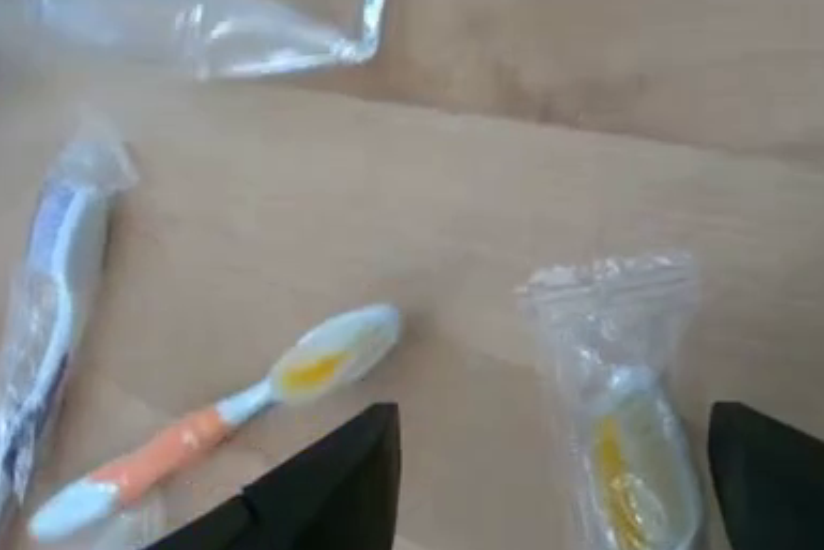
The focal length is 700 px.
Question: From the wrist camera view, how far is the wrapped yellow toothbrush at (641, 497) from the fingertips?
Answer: 2.4 centimetres.

